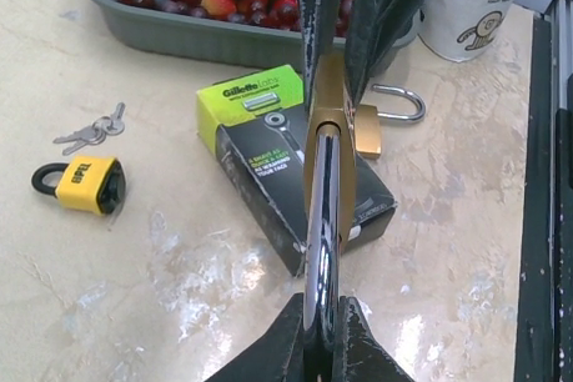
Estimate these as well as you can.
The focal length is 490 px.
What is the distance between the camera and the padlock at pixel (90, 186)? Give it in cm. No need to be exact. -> Maybe 38 centimetres.
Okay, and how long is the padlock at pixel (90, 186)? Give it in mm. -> Somewhere around 70 millimetres.
